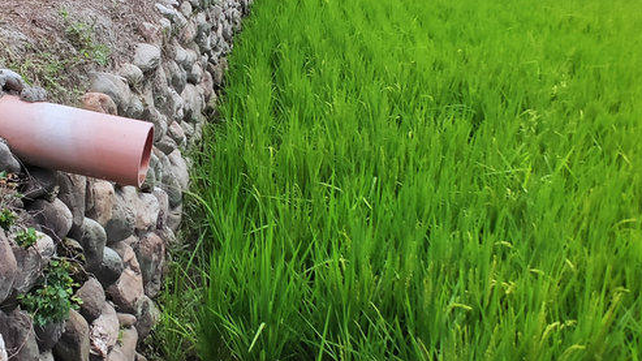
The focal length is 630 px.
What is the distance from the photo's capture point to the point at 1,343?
125cm

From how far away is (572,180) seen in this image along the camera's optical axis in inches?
111

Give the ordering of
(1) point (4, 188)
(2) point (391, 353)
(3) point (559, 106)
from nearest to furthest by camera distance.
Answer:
(1) point (4, 188) → (2) point (391, 353) → (3) point (559, 106)

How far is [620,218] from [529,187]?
32cm

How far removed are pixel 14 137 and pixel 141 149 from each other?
1.11 feet

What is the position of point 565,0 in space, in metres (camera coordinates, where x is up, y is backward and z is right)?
(1.88, -7.06, 2.46)

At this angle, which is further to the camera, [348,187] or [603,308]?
[348,187]

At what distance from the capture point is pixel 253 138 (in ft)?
10.0

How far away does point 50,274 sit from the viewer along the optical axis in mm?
1492

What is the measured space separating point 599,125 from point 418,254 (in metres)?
1.82

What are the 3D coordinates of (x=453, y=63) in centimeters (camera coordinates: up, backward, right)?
(74, -417, 80)

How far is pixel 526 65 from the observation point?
14.0ft

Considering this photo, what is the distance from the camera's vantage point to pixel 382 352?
1783mm

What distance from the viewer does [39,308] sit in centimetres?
144

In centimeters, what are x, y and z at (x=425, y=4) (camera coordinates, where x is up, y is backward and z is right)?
(167, -618, 94)

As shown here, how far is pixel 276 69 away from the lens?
4.28 metres

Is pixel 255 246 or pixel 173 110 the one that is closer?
pixel 255 246

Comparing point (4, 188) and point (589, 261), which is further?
point (589, 261)

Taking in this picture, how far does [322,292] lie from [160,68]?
56.0 inches

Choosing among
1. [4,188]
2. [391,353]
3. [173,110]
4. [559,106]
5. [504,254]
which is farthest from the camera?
[559,106]

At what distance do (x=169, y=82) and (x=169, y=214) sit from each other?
0.79m

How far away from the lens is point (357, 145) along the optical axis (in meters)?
2.93

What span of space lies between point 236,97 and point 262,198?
1395mm
